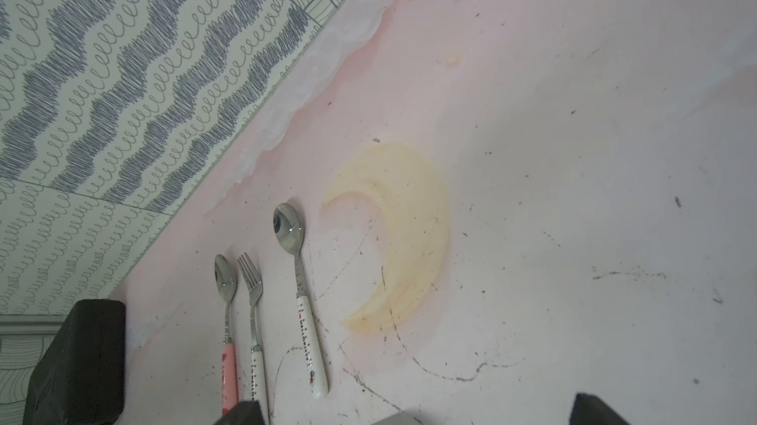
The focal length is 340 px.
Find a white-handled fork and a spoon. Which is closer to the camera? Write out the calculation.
White-handled fork: at (255, 286), depth ≈ 36.7 cm
Spoon: at (289, 227), depth ≈ 33.2 cm
Compare the depths: 33.2 < 36.7
Closer to the camera: spoon
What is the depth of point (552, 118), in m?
0.213
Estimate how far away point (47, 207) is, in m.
0.492
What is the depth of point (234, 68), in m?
0.440
